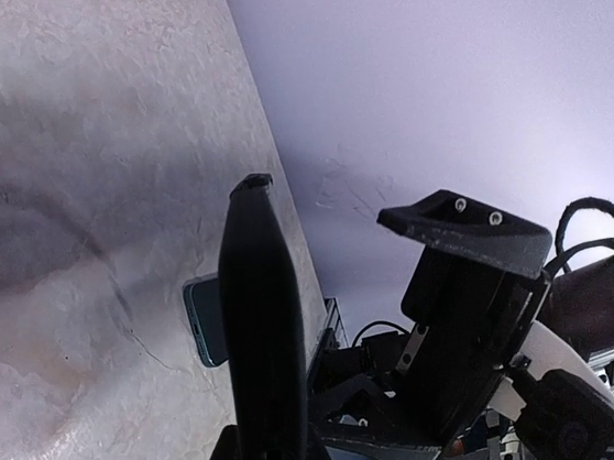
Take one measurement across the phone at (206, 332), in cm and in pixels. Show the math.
True size ≈ 7.0 cm
Edges: (200, 281), (210, 366)
Apparent size = sqrt((210 - 200)^2 + (366 - 281)^2) = 86 px
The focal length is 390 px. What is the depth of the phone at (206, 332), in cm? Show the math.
Distance = focal length * true size / apparent size = 390 * 7.0 / 86 = 31.7 cm
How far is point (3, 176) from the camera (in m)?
0.168
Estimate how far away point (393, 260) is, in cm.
72.1
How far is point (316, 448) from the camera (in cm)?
7.5
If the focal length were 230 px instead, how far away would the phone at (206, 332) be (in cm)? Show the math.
Distance = focal length * true size / apparent size = 230 * 7.0 / 86 = 18.7 cm
